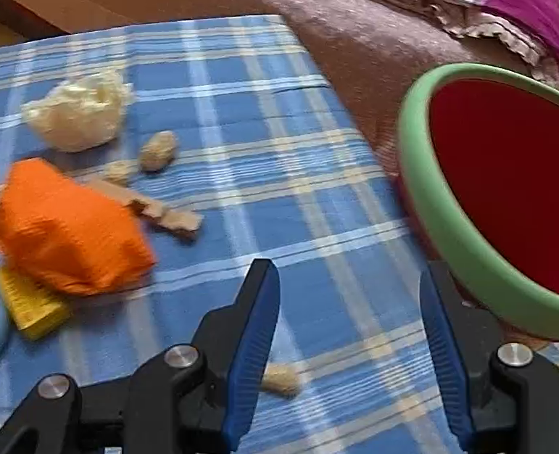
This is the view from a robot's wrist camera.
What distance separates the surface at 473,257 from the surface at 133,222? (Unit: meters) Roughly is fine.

The actual distance between the surface at 473,257 and the surface at 133,222 is close to 0.19m.

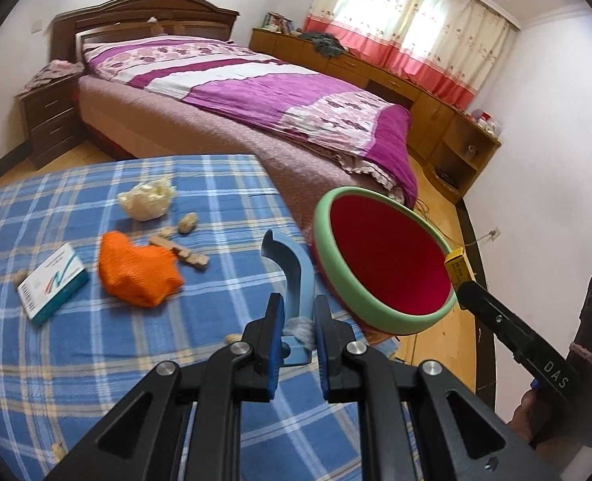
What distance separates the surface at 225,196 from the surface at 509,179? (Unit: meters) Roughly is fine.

The actual distance between the surface at 225,196 and the surface at 509,179 is close to 1.99m.

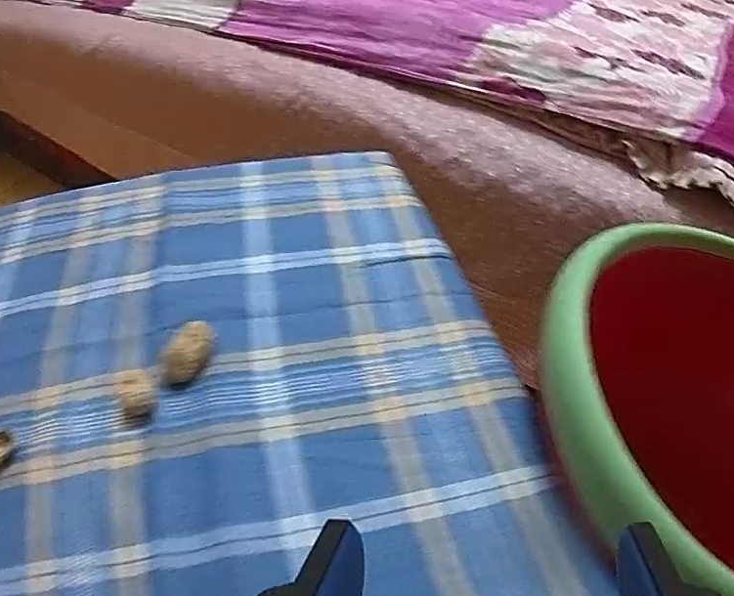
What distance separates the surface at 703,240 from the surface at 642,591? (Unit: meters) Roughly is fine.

The actual distance between the surface at 703,240 and the surface at 642,591 is close to 0.28m.

